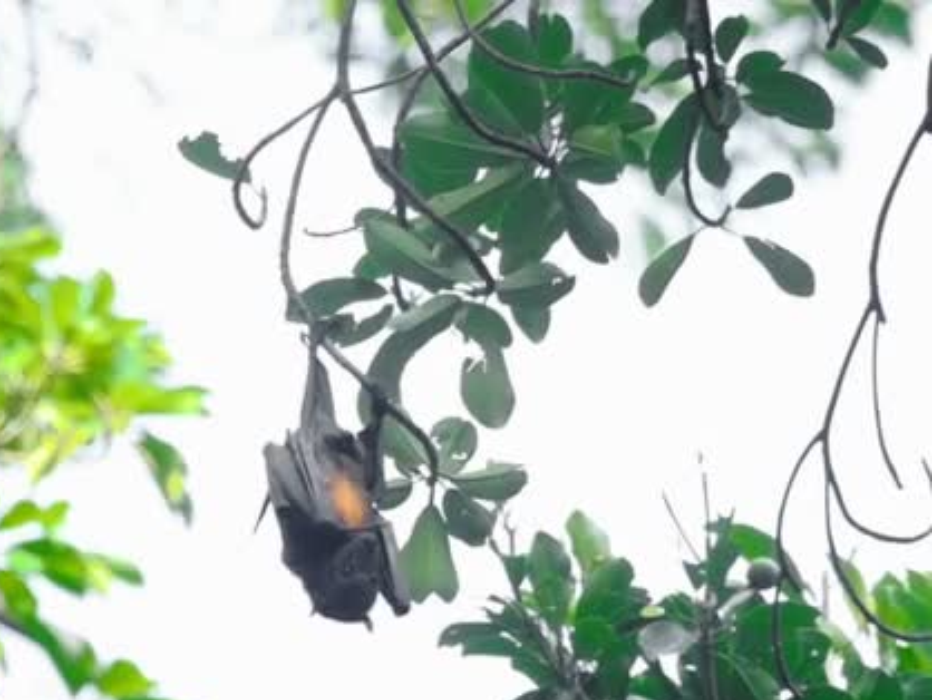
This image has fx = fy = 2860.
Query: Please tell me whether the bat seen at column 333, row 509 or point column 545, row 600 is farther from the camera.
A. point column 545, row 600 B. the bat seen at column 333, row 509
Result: A
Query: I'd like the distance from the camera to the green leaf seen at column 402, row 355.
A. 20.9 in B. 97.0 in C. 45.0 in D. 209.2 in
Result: B
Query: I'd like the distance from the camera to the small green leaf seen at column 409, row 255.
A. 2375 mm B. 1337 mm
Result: A
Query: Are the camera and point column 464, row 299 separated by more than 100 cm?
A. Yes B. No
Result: A
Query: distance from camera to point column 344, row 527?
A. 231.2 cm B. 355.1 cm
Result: A
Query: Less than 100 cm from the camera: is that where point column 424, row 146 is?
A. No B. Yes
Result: A
